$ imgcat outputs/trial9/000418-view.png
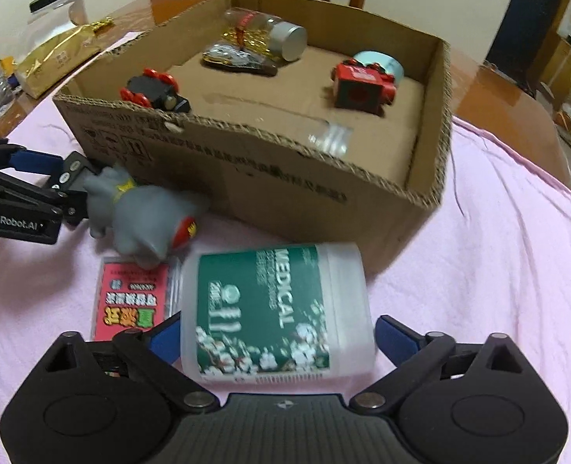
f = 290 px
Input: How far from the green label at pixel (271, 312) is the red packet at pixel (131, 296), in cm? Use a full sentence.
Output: The estimated distance from the green label at pixel (271, 312) to the red packet at pixel (131, 296) is 8.9 cm.
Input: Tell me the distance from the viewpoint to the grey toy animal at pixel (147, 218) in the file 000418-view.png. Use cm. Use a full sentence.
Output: The grey toy animal at pixel (147, 218) in the file 000418-view.png sits 13.6 cm from the camera.
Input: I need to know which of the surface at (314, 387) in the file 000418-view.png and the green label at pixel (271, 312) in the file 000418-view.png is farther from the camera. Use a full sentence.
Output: Looking at the surface at (314, 387) in the file 000418-view.png and the green label at pixel (271, 312) in the file 000418-view.png, the one further back is the surface at (314, 387) in the file 000418-view.png.
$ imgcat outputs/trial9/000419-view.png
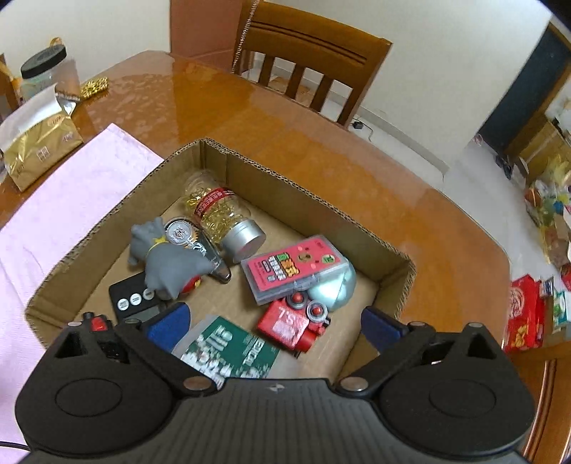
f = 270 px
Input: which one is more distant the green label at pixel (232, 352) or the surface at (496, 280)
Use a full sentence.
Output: Depth comparison of the green label at pixel (232, 352) and the surface at (496, 280): the farther is the surface at (496, 280).
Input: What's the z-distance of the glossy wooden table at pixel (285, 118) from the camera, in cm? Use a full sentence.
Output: Relative to the camera, the glossy wooden table at pixel (285, 118) sits at a depth of 40.8 cm.
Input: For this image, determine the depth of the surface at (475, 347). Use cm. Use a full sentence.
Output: The z-distance from the camera to the surface at (475, 347) is 7.0 cm.
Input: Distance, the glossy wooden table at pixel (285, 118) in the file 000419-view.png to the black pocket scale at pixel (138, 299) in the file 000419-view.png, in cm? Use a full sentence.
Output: The distance of the glossy wooden table at pixel (285, 118) in the file 000419-view.png from the black pocket scale at pixel (138, 299) in the file 000419-view.png is about 35.5 cm.
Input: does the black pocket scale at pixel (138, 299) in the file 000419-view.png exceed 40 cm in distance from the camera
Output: No.
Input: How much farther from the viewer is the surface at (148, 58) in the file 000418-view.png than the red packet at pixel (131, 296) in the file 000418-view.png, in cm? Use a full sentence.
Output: Behind the red packet at pixel (131, 296) in the file 000418-view.png, at a greater camera distance, sits the surface at (148, 58) in the file 000418-view.png, by 6.5 cm.
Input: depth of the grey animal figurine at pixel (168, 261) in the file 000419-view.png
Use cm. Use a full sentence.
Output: In camera coordinates, the grey animal figurine at pixel (168, 261) in the file 000419-view.png has a depth of 20.0 cm.
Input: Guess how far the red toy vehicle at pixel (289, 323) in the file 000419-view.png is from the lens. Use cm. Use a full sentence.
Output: Along the camera's viewing axis, the red toy vehicle at pixel (289, 323) in the file 000419-view.png is 21.4 cm out.
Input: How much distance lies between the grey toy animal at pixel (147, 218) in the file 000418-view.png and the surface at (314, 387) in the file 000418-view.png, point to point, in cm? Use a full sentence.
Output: The direct distance between the grey toy animal at pixel (147, 218) in the file 000418-view.png and the surface at (314, 387) in the file 000418-view.png works out to 12.4 cm.
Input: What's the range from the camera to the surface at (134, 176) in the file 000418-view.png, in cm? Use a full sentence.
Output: The distance between the lens and the surface at (134, 176) in the file 000418-view.png is 19.1 cm.
